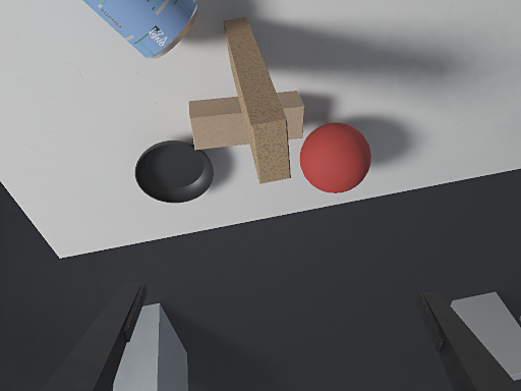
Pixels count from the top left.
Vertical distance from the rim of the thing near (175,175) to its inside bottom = 14 mm
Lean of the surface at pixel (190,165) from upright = 90°
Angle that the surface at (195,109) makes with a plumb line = 0°
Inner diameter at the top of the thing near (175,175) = 71 mm
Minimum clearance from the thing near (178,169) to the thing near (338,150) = 84 mm
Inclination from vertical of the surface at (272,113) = 0°
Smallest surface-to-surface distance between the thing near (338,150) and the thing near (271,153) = 78 mm
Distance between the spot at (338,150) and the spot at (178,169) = 157 mm
